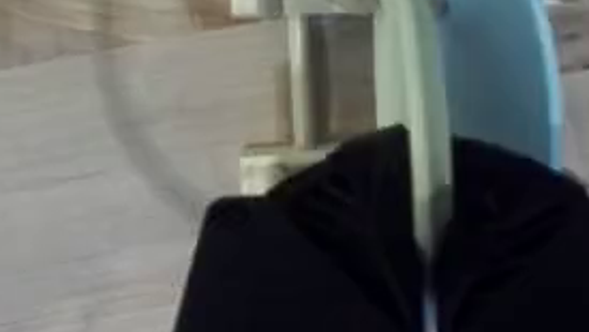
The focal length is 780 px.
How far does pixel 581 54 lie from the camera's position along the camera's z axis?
311 millimetres

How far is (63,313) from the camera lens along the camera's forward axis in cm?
32.7

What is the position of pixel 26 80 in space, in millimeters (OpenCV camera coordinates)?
(-96, -32, 305)

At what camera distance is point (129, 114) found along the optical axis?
0.31 meters

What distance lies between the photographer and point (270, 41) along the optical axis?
30.4cm

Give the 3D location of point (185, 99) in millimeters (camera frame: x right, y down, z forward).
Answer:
(-41, -26, 308)

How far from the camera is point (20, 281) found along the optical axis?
1.061 ft

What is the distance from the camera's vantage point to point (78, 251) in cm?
32.2

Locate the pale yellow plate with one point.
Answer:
(405,67)

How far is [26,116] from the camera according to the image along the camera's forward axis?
308 millimetres

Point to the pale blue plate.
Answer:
(495, 46)

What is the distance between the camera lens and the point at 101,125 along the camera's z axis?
1.017 feet
